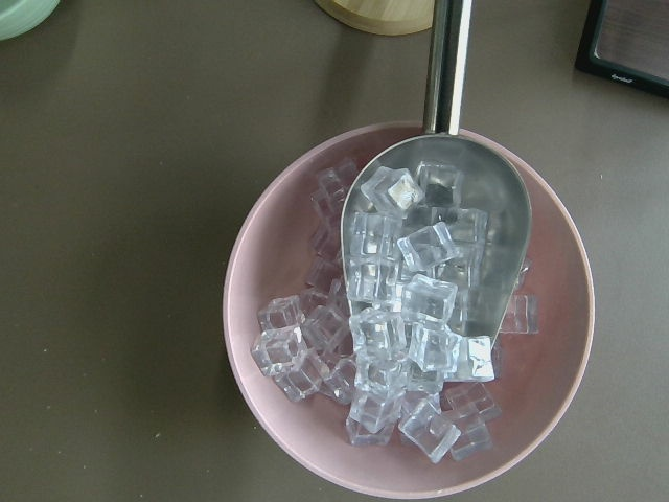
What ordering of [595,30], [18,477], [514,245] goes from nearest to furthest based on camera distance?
1. [514,245]
2. [18,477]
3. [595,30]

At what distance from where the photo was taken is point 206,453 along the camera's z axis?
34.2cm

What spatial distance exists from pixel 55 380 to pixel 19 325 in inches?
1.80

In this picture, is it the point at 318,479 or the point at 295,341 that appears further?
the point at 318,479

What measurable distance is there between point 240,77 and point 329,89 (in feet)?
0.21

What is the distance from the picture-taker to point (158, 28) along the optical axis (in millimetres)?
348

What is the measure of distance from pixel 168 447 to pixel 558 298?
278mm

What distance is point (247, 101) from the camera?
0.35m

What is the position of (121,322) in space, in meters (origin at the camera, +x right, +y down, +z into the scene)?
(-0.151, 0.052, 0.341)

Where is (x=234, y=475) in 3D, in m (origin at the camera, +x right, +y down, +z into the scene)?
(-0.072, 0.160, 0.343)

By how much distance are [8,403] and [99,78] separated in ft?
0.77

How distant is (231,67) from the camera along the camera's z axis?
35.1cm

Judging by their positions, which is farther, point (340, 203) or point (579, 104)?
point (579, 104)

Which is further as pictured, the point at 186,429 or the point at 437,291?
the point at 186,429

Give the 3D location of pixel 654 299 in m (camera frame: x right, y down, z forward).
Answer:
(0.243, 0.038, 0.367)

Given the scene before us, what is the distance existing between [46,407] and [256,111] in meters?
0.26

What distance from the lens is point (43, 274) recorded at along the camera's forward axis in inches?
13.30

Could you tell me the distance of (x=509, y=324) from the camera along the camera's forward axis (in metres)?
0.30

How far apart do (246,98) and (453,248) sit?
0.19m

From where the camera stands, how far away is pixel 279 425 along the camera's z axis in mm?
261

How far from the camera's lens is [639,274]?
36.7 centimetres

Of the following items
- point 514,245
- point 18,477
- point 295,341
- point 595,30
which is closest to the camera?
point 514,245

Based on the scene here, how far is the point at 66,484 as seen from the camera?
1.099ft
